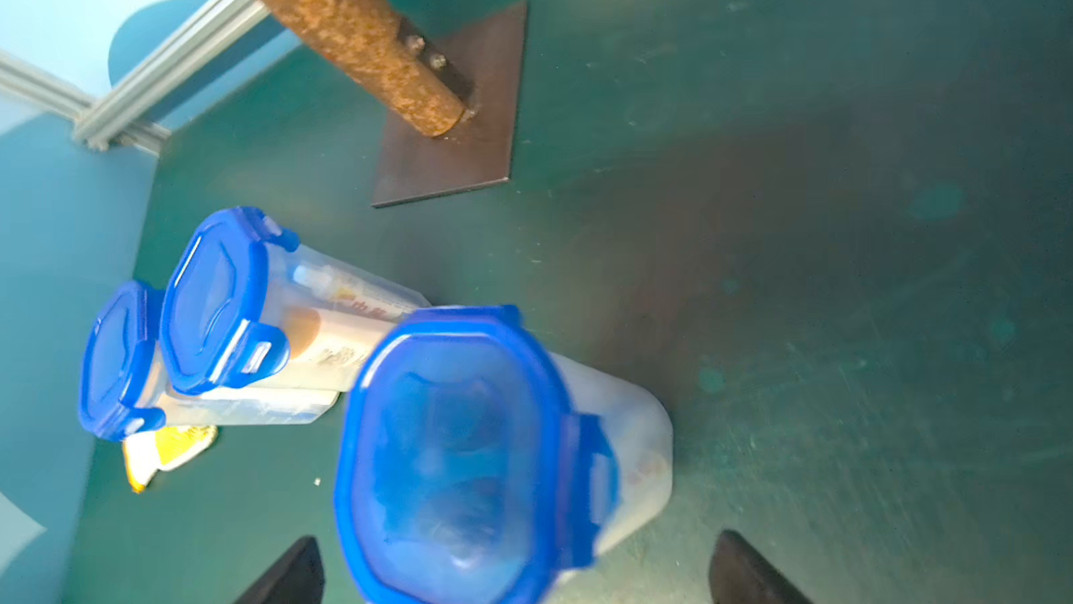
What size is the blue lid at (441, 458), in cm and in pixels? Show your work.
Real size ≈ 8.3 cm
Opposite edges: (362, 371), (553, 581)
Size in the image = √((553 - 362)² + (581 - 371)²) = 284 px
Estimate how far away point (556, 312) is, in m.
0.284
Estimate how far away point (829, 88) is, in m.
0.228
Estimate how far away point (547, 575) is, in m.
0.105
